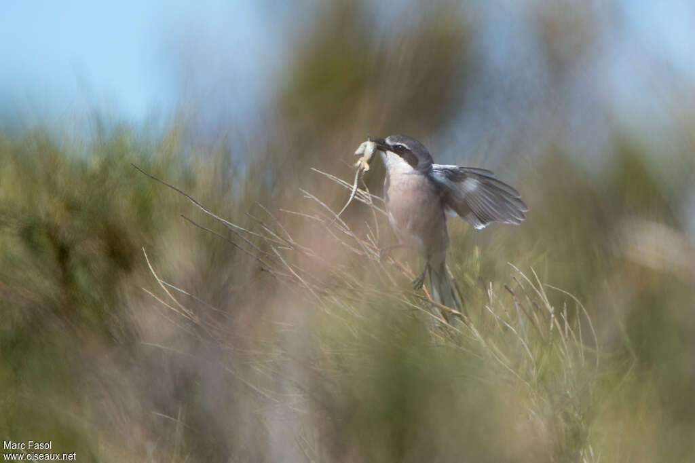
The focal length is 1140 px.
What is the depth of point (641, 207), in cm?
80.3
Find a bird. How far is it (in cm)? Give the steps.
Location: (436, 201)
Opposite edges: (393, 135), (458, 306)
Apparent span = √((458 - 393)² + (306 - 135)²) = 183 px
Physical span ≈ 18.5 cm
Distance = focal length · physical span / apparent span = 1140 · 18.5 / 183 = 115.2 cm
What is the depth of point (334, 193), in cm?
112.9
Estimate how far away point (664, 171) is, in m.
0.789
